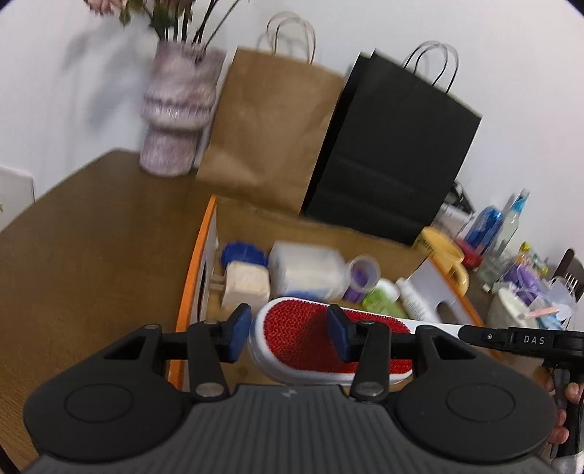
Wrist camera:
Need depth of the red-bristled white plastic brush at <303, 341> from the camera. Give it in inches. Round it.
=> Roughly 6 inches.
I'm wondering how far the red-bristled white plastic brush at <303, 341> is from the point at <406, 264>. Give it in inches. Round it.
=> Estimated: 12 inches.
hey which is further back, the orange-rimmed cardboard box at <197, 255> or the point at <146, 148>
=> The point at <146, 148>.
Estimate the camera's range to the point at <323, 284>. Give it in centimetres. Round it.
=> That's 30 centimetres.
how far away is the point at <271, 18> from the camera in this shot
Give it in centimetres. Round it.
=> Depth: 38 centimetres.
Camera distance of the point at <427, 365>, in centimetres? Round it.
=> It's about 7 centimetres away.
